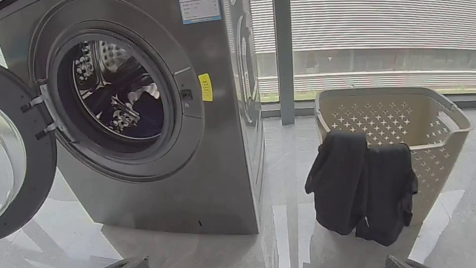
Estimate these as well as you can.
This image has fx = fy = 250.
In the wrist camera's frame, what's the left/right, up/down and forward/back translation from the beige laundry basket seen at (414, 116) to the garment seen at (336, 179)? left 0.327 meters, then down 0.146 meters, then back 0.206 meters
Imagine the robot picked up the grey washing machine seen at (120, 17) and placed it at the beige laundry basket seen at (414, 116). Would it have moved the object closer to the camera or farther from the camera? farther
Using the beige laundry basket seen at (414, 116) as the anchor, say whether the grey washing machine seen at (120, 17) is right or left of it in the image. left
